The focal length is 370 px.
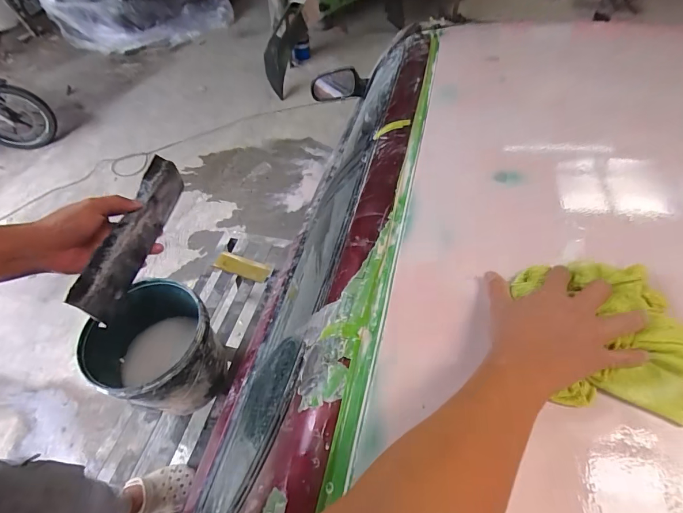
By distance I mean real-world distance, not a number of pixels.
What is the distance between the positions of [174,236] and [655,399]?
2.279 m

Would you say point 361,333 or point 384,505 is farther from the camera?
point 361,333

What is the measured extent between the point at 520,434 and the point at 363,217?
1.191 ft

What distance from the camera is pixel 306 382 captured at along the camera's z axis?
1.398ft

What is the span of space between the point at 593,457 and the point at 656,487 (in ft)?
0.157

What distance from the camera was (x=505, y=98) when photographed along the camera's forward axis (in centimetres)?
70.8

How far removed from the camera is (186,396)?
3.260 ft

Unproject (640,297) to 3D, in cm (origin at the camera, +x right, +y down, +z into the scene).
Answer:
(31.3, 4.3, 39.0)

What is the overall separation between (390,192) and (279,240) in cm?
97.4

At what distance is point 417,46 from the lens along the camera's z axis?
930 millimetres

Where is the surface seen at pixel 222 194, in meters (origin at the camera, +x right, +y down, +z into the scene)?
(-0.780, -0.404, 2.435)

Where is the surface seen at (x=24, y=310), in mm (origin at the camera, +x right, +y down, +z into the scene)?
(-1770, 301, 2083)

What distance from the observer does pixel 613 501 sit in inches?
12.42

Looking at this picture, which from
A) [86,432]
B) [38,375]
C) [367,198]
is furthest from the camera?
[38,375]

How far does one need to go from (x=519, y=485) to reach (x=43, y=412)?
200.8 cm

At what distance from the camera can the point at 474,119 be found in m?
0.662

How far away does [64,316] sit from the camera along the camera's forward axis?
2.086m

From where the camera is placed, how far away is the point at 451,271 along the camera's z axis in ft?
1.567

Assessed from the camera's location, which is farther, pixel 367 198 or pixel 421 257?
pixel 367 198

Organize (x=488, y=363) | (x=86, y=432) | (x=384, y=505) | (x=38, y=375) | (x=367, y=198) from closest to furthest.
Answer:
(x=384, y=505) → (x=488, y=363) → (x=367, y=198) → (x=86, y=432) → (x=38, y=375)

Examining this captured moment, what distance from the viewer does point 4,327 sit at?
205.3 centimetres

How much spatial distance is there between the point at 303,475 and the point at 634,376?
1.094 ft

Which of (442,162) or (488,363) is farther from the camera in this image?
(442,162)
